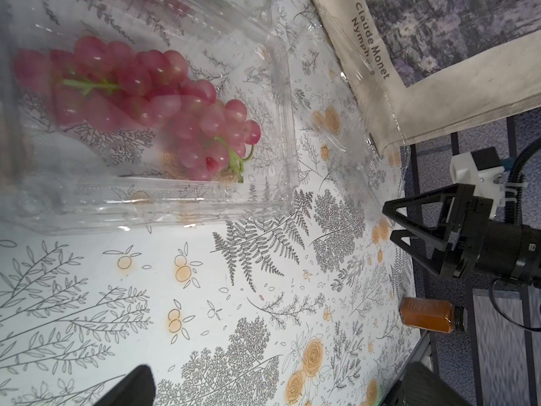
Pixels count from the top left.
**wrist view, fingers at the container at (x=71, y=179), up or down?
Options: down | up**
up

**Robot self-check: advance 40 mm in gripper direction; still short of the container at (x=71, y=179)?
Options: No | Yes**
Yes

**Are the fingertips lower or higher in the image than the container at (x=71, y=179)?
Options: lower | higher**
lower

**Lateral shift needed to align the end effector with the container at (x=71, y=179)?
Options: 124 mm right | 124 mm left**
124 mm left

